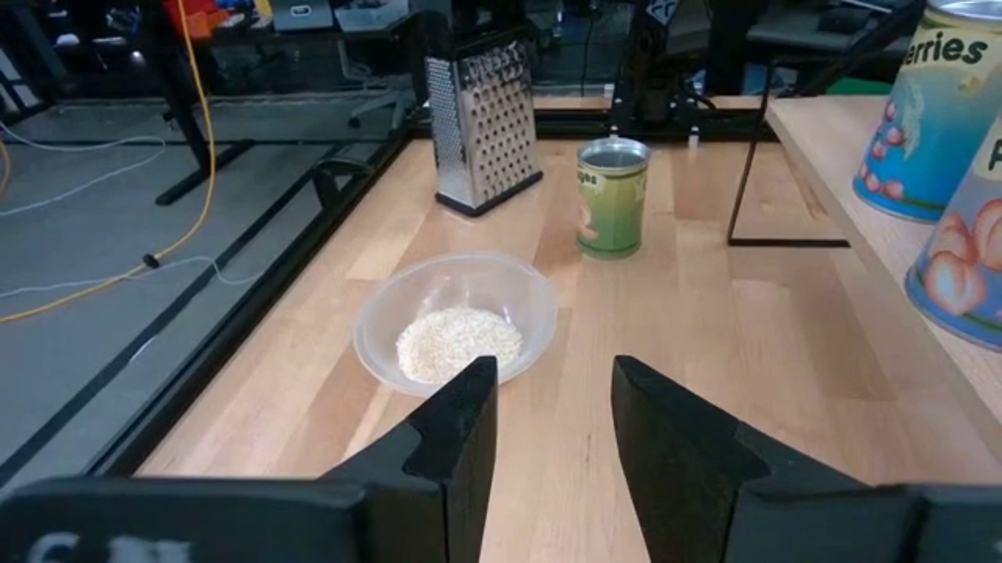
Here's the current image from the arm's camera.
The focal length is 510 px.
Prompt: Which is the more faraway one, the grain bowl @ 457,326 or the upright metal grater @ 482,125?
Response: The upright metal grater

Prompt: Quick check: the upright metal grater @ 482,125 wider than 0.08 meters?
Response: Yes

